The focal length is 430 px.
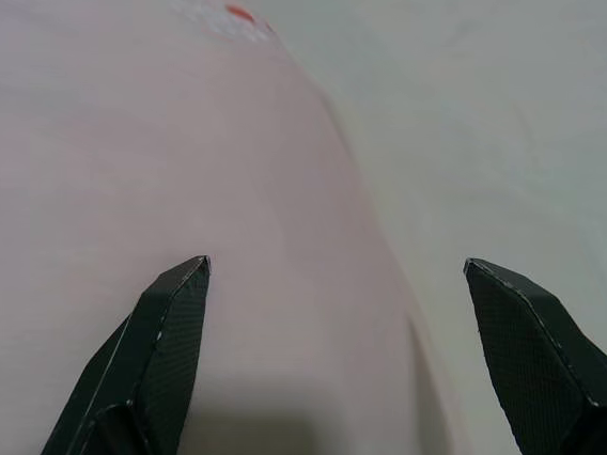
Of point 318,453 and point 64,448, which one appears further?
point 318,453

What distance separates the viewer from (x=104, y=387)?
0.068 metres

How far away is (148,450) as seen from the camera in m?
0.072

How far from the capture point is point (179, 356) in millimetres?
85

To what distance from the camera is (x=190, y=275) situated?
0.313ft

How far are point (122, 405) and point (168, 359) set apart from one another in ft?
0.046

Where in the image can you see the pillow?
[122,178]

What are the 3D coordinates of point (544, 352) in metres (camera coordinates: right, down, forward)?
(0.042, 0.022, 0.077)

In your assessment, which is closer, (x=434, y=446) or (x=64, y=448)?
(x=64, y=448)

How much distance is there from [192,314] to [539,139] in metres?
0.373

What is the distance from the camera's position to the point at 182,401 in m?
0.086

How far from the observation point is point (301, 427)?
0.373 ft

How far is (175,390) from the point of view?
83 mm

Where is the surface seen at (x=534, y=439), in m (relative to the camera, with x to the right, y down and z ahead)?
(0.042, 0.039, 0.080)

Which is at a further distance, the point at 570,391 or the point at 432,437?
the point at 432,437

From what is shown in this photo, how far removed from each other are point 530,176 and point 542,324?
31.2 cm

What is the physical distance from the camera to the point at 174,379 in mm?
82
